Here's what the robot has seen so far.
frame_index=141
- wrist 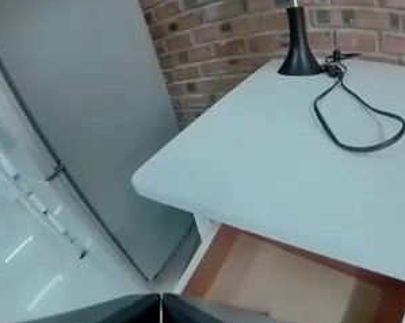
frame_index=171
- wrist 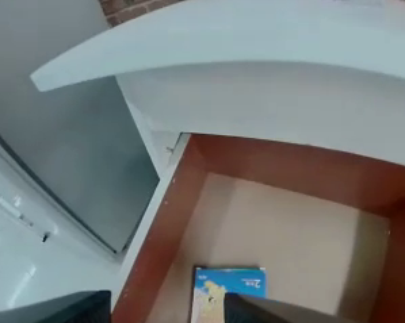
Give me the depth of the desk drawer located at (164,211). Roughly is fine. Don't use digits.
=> twenty-three centimetres
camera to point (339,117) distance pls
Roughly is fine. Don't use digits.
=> twelve centimetres
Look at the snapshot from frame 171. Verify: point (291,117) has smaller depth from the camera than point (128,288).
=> yes
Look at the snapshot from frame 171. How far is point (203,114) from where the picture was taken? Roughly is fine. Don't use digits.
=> sixteen centimetres
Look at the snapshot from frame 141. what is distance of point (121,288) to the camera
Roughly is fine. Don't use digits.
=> eighty centimetres
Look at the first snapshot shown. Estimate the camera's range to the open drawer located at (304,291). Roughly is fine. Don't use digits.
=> twenty-nine centimetres
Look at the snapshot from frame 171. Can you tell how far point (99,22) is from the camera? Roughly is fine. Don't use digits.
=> fifty-six centimetres
